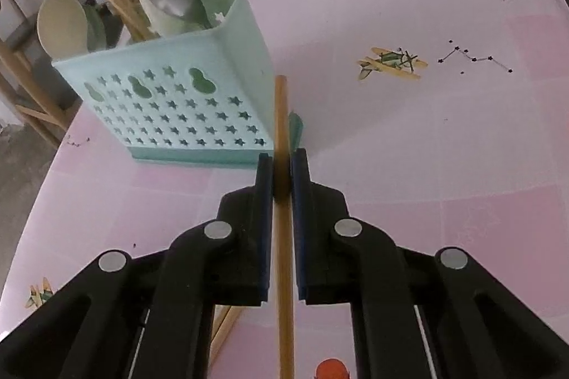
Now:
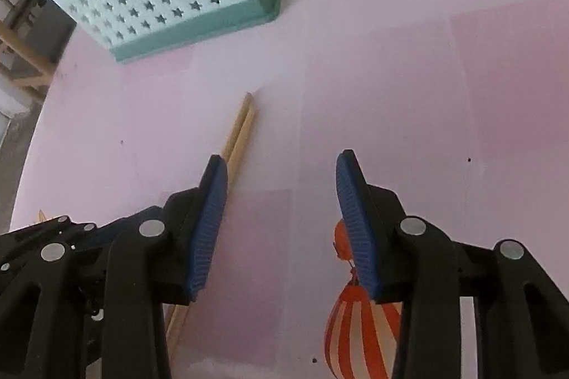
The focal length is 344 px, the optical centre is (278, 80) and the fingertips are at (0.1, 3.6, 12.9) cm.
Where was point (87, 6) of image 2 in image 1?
[113, 112]
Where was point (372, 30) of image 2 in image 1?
[378, 203]
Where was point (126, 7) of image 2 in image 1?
[151, 124]
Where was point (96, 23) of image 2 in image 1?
[118, 126]
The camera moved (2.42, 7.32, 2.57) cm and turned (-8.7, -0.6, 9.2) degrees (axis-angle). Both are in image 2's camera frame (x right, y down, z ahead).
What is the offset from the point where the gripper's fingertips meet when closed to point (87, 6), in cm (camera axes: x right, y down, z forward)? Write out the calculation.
In image 1: (113, 112)
Lens distortion: too large to triangulate
Depth ~ 26.3 cm
Right of the camera ~ -16.7 cm
Down from the camera ~ -6.5 cm
Offset = (right, down, depth) - fingertips = (-16.7, -6.5, 26.3) - (0.1, 3.6, 12.9) = (-16.8, -10.1, 13.4) cm
Is that point where the fingertips would close? no
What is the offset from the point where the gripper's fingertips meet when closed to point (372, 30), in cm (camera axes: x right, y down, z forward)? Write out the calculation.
In image 1: (378, 203)
Lens distortion: too large to triangulate
Depth ~ 21.2 cm
Right of the camera ~ 6.0 cm
Down from the camera ~ -3.2 cm
Offset = (right, down, depth) - fingertips = (6.0, -3.2, 21.2) - (0.1, 3.6, 12.9) = (5.9, -6.8, 8.3) cm
Is that point where the fingertips would close? no
